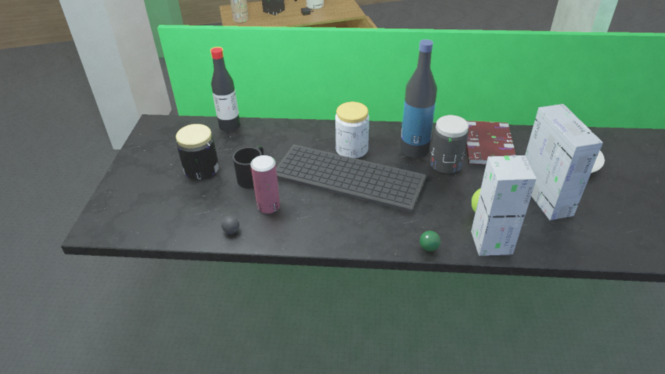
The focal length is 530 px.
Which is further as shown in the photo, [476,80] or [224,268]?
[224,268]

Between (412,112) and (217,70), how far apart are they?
50.9 centimetres

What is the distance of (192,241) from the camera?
1154 mm

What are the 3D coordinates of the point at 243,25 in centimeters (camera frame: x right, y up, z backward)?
(-37.0, 67.3, -219.8)

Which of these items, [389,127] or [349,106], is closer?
[349,106]

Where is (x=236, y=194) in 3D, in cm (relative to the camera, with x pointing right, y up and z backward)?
(-23.0, -1.8, -126.7)

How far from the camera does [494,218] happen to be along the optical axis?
1038 mm

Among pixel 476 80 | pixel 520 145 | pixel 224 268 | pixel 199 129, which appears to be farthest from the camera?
pixel 224 268

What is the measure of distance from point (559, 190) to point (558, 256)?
0.458ft

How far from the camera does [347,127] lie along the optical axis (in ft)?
4.241

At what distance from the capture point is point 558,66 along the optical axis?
163.6 cm

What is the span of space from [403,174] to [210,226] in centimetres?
47.1

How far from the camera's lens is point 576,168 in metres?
1.091

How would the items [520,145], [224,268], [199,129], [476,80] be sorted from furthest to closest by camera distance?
[224,268] > [476,80] > [520,145] > [199,129]

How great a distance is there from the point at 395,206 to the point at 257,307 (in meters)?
1.051

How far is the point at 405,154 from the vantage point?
136.8 cm

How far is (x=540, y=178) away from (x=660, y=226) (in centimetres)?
27.5

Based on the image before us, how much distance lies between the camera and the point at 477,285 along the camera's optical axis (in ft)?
6.988

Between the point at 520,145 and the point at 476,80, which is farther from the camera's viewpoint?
the point at 476,80

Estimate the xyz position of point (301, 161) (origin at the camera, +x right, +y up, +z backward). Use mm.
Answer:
(-78, 64, -1331)

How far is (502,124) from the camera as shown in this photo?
4.731 feet

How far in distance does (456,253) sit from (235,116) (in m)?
0.704

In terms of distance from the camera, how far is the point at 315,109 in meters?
1.808
